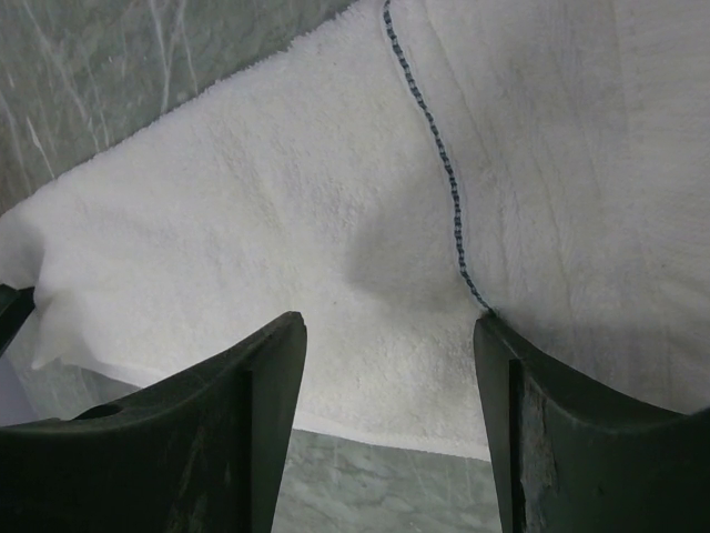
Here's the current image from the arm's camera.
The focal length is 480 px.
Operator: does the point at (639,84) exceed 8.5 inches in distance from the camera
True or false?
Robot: False.
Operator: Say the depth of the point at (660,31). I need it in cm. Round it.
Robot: 9 centimeters.
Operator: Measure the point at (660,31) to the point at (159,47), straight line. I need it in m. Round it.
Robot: 0.20 meters.
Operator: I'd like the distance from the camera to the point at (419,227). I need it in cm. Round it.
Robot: 15 centimeters.
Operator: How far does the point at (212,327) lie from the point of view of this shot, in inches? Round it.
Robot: 10 inches.
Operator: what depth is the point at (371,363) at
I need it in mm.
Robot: 188 millimeters.
